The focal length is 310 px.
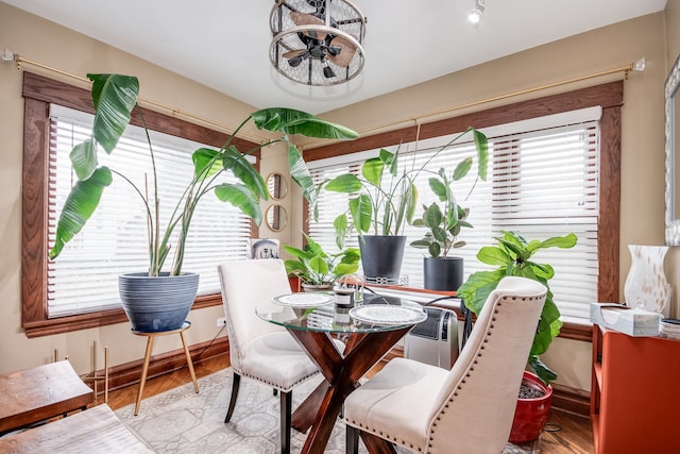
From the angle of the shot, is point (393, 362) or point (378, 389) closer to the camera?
point (378, 389)

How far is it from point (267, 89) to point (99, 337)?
8.34 ft

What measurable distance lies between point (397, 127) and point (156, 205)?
87.1 inches

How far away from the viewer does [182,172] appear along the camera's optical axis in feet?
9.35

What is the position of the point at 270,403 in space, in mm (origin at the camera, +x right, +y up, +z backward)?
(-484, -1227, -2135)

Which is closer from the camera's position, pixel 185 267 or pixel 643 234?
pixel 643 234

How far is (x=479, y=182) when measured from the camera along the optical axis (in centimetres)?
257

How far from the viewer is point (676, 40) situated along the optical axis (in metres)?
1.70

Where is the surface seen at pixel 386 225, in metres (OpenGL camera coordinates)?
(0.35, 0.01, -2.34)

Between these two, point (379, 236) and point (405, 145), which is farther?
point (405, 145)

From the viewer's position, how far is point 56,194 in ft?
6.96

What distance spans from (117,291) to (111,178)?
1.02 meters

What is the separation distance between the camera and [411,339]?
2.29 meters

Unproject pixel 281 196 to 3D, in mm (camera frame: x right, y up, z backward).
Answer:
(-713, 373, -3711)

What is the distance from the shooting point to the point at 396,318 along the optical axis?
144 cm

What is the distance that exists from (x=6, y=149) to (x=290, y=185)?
2.40m

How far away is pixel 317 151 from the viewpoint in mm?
3623

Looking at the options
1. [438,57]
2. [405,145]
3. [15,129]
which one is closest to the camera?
[15,129]

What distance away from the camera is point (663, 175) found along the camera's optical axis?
185 cm

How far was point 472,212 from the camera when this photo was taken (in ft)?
8.51

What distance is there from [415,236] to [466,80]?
142cm

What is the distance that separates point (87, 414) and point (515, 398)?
145cm

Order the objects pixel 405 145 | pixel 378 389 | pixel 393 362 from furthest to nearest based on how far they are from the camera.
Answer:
pixel 405 145 → pixel 393 362 → pixel 378 389
